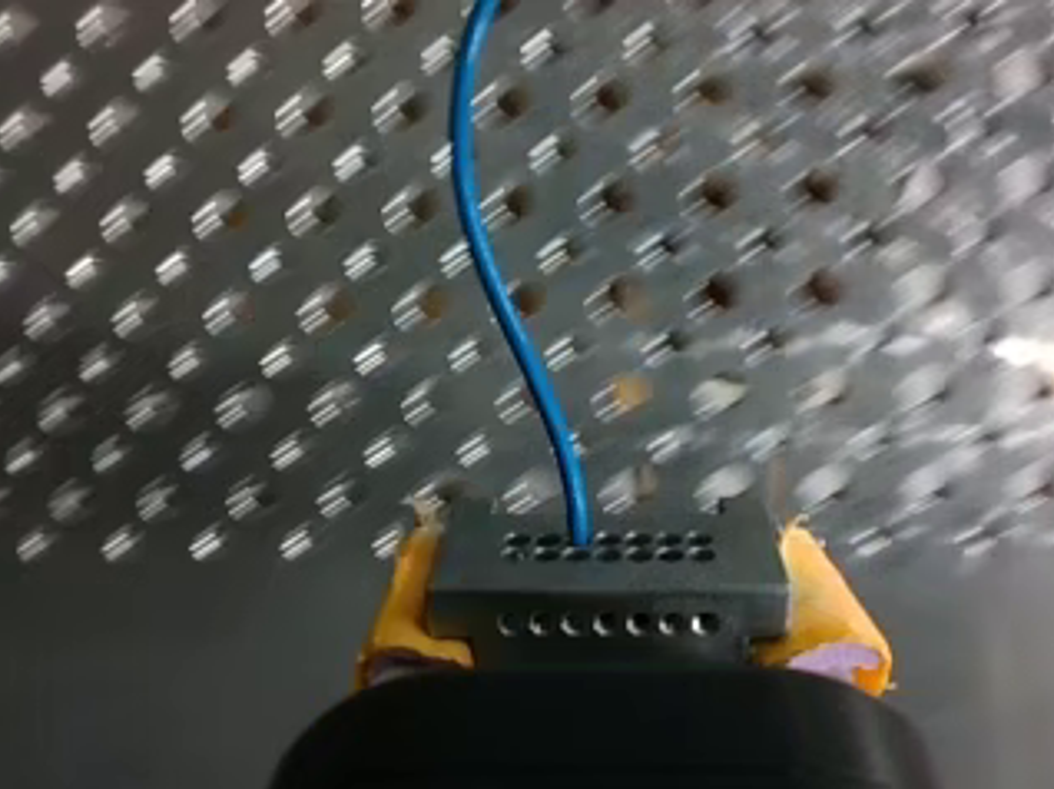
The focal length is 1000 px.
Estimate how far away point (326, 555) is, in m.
0.213
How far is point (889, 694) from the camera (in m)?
0.204
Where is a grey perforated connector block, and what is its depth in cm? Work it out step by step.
Pixel: (657, 598)
Edges: (432, 585), (786, 581)
Apparent size = √((786 − 432)² + (585 − 581)²) = 354 px
Real size ≈ 3.9 cm
Distance = focal length × real size / apparent size = 1000 × 3.9 / 354 = 11.0 cm
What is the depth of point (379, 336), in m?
0.206
